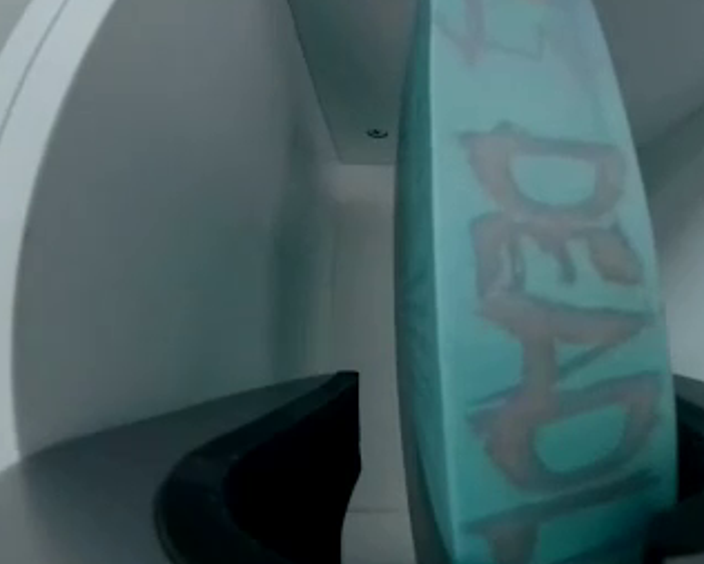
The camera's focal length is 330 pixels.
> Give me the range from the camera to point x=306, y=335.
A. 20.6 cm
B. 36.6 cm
A
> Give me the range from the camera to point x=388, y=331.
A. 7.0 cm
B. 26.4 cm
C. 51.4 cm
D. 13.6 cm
B
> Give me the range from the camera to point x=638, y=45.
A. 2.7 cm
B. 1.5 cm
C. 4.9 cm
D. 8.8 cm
D
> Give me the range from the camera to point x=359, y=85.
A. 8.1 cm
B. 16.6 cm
B
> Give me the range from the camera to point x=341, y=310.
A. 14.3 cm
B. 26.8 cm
B
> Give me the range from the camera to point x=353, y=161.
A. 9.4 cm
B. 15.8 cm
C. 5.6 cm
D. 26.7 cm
D
